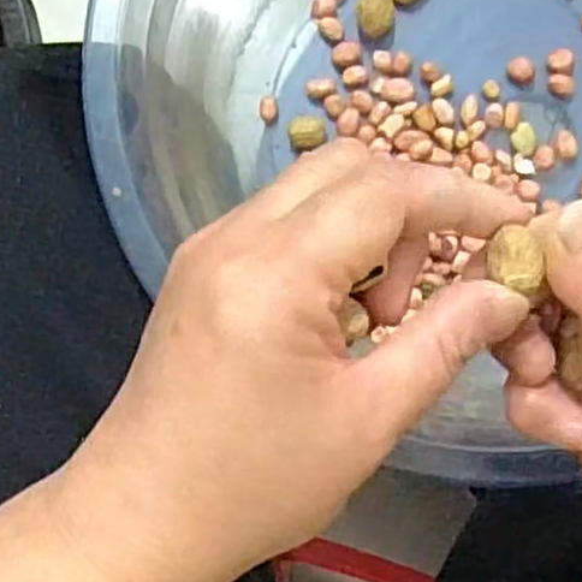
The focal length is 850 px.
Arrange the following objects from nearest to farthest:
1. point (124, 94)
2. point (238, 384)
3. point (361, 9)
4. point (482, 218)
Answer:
1. point (238, 384)
2. point (482, 218)
3. point (124, 94)
4. point (361, 9)

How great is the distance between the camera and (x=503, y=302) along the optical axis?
19.8 centimetres

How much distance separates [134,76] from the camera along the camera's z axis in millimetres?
334

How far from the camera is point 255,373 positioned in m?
0.176

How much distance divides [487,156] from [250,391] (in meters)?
0.284

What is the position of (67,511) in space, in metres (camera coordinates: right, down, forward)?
(-0.050, 0.050, 0.194)

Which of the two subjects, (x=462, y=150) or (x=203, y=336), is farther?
(x=462, y=150)

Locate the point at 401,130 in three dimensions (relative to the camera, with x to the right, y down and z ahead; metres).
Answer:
(0.055, -0.081, 0.424)

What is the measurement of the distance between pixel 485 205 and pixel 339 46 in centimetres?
25.6

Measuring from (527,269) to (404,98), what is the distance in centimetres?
24.6

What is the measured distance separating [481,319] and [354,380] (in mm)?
35

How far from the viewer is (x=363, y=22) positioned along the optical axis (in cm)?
42.0

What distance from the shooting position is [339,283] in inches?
7.16

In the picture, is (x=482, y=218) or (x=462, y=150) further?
(x=462, y=150)

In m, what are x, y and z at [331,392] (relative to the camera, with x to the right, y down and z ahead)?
(0.009, 0.022, 0.183)

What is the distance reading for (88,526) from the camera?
18.9 cm

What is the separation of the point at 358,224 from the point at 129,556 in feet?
0.283

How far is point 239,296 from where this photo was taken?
175 mm

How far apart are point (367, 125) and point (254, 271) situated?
266mm

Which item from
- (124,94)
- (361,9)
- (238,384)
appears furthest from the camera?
(361,9)

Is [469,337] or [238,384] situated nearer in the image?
[238,384]

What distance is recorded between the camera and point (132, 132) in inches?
12.98

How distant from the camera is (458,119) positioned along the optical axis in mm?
428
